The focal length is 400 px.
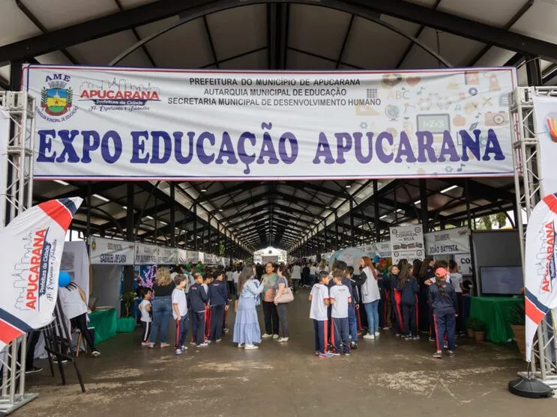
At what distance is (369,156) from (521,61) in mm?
3946

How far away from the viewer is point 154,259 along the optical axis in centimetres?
1215

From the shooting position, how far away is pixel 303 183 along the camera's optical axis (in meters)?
21.2

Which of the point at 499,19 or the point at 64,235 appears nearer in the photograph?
the point at 64,235

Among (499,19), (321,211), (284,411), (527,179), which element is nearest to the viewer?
(284,411)

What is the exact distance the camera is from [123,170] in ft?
17.2

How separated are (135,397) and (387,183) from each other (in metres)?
13.9

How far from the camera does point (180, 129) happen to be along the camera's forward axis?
5430 mm

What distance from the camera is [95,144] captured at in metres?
5.28

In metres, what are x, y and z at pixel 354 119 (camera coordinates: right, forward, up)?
(1.06, 5.56, 1.25)

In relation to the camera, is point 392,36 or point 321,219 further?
point 321,219

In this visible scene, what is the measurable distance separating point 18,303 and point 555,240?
19.6 feet

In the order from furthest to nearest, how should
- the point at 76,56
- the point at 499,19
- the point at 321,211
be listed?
the point at 321,211 > the point at 76,56 > the point at 499,19

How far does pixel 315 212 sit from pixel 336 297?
25169 millimetres

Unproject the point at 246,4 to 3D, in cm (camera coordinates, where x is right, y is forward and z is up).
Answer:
(-48, 590, 303)

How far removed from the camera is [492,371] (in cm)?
540

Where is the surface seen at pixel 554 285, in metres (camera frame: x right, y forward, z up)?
(3.19, 4.56, -0.89)

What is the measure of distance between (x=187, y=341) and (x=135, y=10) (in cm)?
625

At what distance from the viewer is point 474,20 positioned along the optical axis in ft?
19.9

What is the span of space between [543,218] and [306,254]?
50069 mm

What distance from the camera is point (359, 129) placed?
553cm

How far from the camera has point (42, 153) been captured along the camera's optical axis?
17.0 ft

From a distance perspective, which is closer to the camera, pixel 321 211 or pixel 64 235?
pixel 64 235
